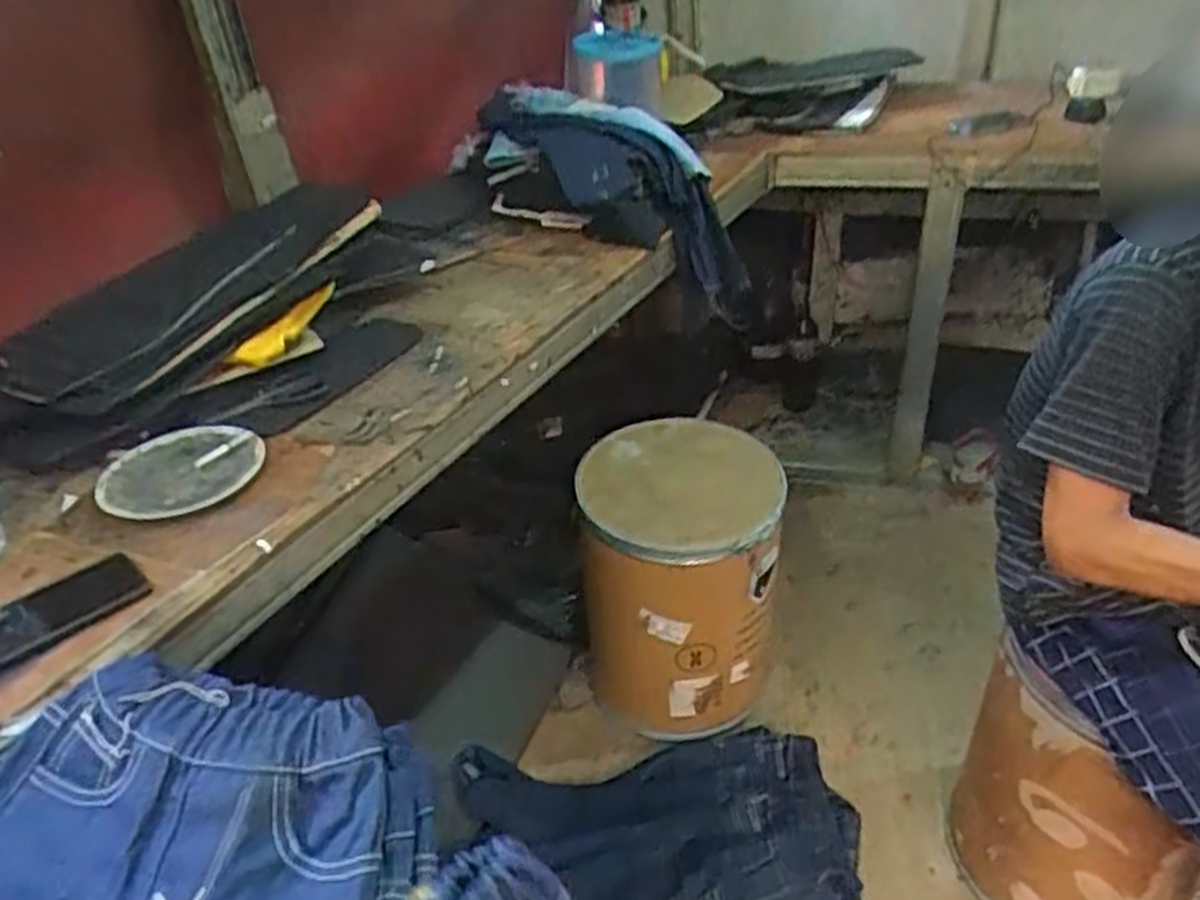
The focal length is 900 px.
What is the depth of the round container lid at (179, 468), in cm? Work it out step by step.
Endpoints: (95, 502), (266, 446)
Physical span ≈ 20.1 cm
Apparent span = √((266 - 95)² + (502 - 446)²) = 180 px
Distance from the camera = focal length · physical span / apparent span = 900 · 20.1 / 180 = 100.5 cm
